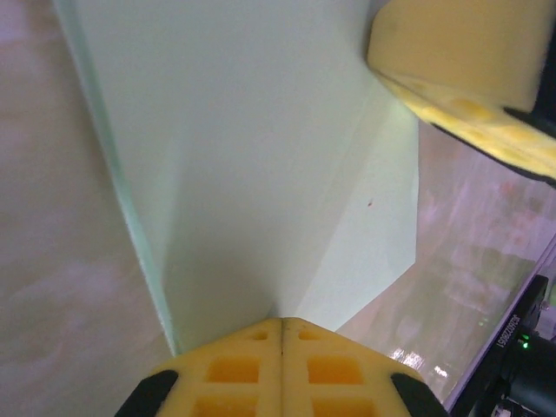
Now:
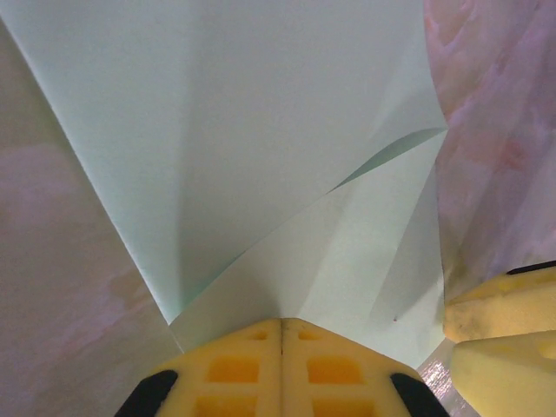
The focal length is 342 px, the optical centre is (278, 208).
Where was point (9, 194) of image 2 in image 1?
out of view
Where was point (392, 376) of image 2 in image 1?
on the gripper
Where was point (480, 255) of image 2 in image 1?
[453, 177]
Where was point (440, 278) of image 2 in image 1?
[417, 185]
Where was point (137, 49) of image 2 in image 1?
out of view
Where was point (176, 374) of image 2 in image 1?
on the gripper
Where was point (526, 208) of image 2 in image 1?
hidden
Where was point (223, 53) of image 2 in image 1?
out of view
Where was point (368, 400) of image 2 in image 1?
on the gripper
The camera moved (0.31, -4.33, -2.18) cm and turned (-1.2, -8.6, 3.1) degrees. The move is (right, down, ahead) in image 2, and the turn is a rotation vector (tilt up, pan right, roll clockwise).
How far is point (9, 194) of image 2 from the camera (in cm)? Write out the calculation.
Match in image 1: out of view, so can't triangulate
Depth ≈ 5.4 cm
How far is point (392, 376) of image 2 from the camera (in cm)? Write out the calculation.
Match in image 1: it moves with the camera, so can't triangulate
Depth ≈ 6.2 cm
